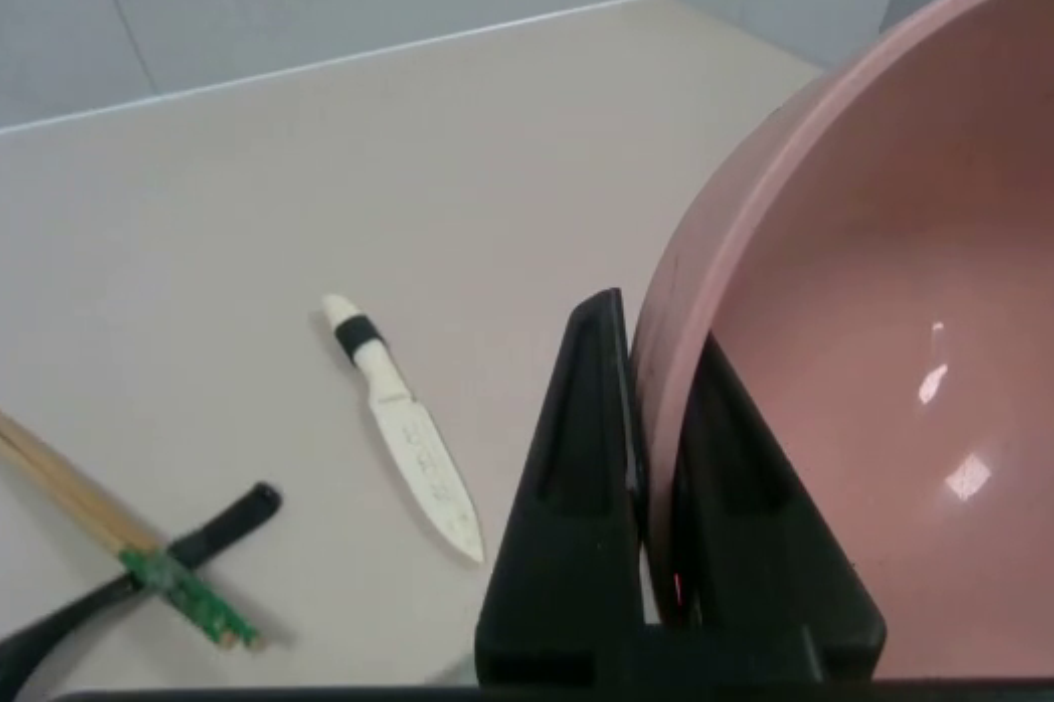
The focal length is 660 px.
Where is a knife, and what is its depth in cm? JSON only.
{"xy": [409, 429], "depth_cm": 35.4}
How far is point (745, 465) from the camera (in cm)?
8.0
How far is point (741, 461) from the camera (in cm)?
8.1
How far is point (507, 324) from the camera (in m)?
0.436
